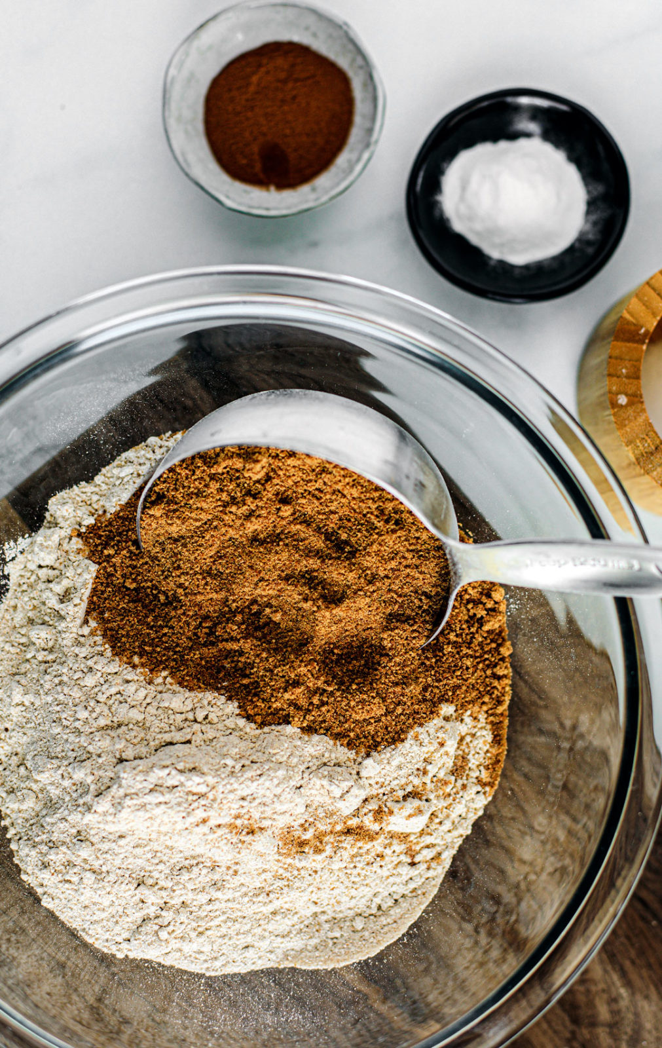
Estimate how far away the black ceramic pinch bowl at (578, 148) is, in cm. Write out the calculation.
Endpoints: (406, 194), (630, 194)
Actual size ≈ 7.8 cm
Size in pixels = 630 - 406 = 224 px
Focal length ≈ 1720 px
Distance from the camera = focal length × actual size / size in pixels = 1720 × 7.8 / 224 = 59.9 cm
